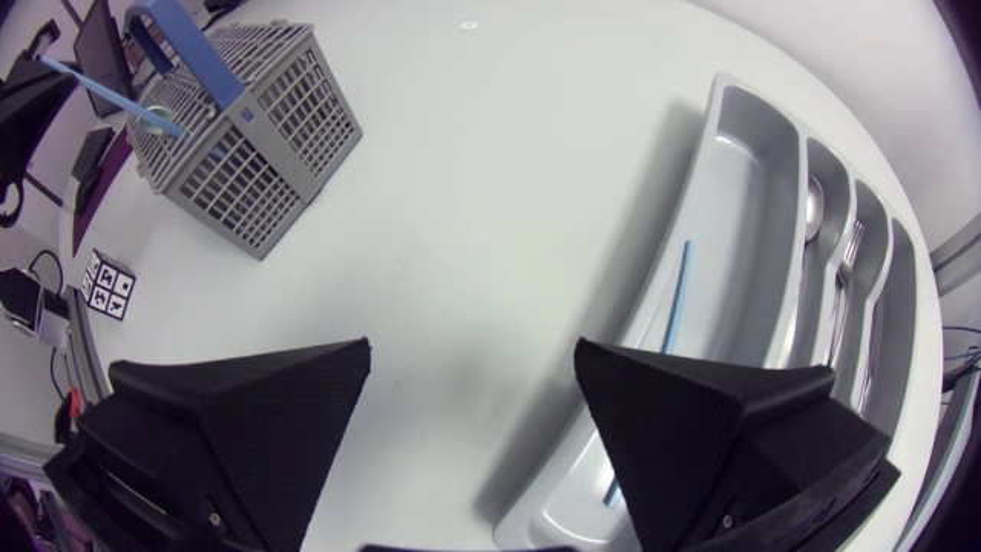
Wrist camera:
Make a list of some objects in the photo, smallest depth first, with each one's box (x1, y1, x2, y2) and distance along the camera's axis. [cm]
blue plastic stick: [604, 241, 691, 508]; 15.6 cm
gray plastic cutlery basket: [127, 12, 362, 259]; 18.7 cm

